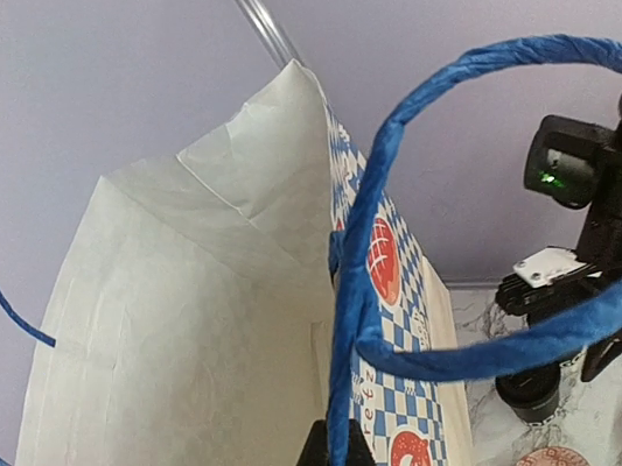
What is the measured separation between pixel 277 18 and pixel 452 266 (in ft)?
2.133

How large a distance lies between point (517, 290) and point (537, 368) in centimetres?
20.9

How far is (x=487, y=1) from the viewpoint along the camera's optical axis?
0.456m

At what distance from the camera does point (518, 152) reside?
0.588 m

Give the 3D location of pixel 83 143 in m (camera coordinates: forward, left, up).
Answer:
(0.450, 0.299, 0.116)

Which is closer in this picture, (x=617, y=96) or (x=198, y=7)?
(x=617, y=96)

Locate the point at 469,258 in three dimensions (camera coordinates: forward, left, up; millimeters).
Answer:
(810, -345, -55)

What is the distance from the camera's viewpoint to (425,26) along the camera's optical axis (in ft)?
1.767

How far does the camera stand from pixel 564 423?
17.01 inches

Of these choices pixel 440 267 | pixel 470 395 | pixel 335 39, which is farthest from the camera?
pixel 440 267

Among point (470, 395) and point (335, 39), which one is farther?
point (335, 39)

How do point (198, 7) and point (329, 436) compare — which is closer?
point (329, 436)

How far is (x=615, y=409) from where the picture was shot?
0.393m

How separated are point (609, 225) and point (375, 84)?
0.490 metres

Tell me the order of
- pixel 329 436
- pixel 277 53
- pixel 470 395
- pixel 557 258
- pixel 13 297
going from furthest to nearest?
pixel 277 53 > pixel 470 395 > pixel 13 297 > pixel 557 258 > pixel 329 436

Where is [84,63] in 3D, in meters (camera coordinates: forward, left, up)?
(0.450, 0.316, 0.232)

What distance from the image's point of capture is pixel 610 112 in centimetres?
44.5

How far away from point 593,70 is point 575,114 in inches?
3.11

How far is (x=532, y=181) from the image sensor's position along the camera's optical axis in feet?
1.000

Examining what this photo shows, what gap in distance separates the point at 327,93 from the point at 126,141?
0.404 meters

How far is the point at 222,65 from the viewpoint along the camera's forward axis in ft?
2.018

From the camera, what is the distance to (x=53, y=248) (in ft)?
1.359

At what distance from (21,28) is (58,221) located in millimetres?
272
